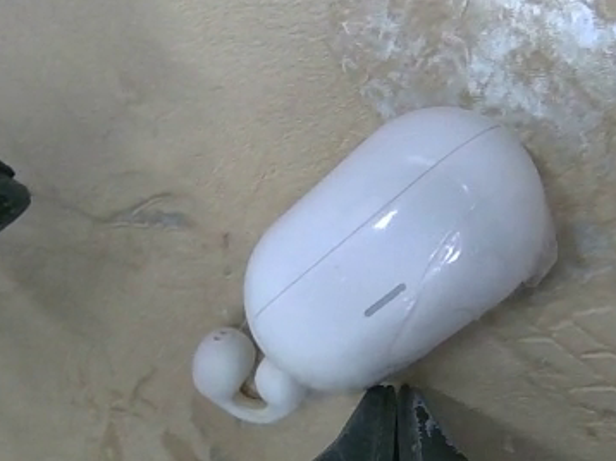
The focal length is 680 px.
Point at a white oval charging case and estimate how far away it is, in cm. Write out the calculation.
Position in the image: (427, 227)
Opposite edges: (310, 191), (419, 358)
Apparent span = √((419 - 310)² + (358 - 191)²) = 199 px
Real span ≈ 3.8 cm
Distance = focal length × real span / apparent span = 680 × 3.8 / 199 = 13.0 cm
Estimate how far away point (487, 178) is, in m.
0.12
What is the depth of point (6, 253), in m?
0.19
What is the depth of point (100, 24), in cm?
16.5
